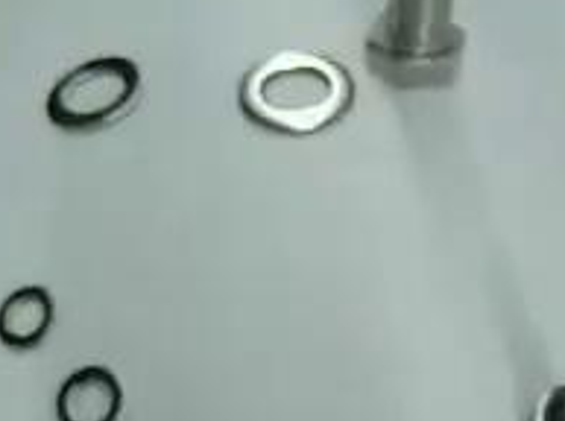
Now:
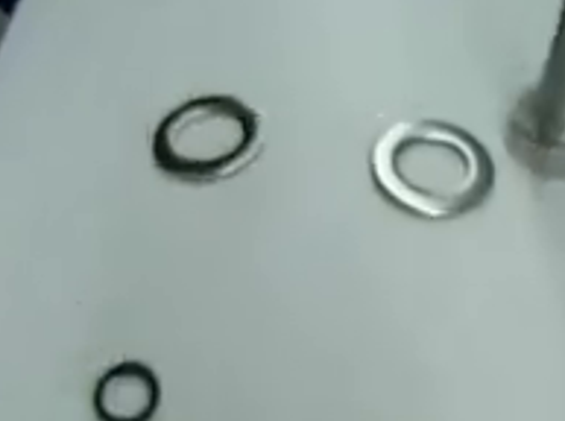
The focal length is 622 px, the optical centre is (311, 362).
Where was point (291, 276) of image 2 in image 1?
[170, 199]
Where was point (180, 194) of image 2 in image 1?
[72, 145]
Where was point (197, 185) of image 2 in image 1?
[88, 134]
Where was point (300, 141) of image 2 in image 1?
[177, 85]
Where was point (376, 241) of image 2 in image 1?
[246, 160]
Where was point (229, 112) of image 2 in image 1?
[115, 68]
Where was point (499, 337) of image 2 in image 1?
[363, 229]
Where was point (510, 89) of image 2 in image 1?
[367, 15]
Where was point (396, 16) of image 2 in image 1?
out of view
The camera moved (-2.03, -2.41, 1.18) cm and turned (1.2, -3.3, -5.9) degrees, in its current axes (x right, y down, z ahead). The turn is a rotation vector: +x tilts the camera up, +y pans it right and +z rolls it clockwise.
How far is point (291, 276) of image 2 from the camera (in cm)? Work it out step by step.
In image 1: (170, 199)
Lens distortion: too large to triangulate
Depth ≈ 16.1 cm
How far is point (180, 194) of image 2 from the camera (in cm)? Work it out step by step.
In image 1: (72, 145)
Lens distortion: too large to triangulate
Depth ≈ 17.5 cm
